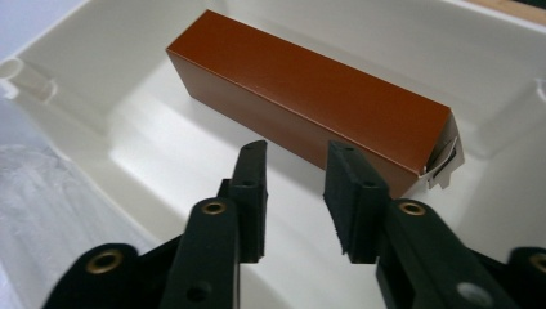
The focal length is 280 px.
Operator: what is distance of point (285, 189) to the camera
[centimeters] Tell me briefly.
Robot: Point (285, 189) appears at a camera distance of 20.0 cm.
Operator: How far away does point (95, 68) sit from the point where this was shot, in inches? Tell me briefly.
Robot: The camera is separated from point (95, 68) by 8.6 in.
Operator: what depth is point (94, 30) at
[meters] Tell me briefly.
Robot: The depth of point (94, 30) is 0.203 m.
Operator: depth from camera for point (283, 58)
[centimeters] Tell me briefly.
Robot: Looking through the camera, point (283, 58) is about 18.2 cm away.
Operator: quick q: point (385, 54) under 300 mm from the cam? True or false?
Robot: true
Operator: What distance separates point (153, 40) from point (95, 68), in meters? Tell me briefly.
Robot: The distance of point (153, 40) from point (95, 68) is about 0.055 m.
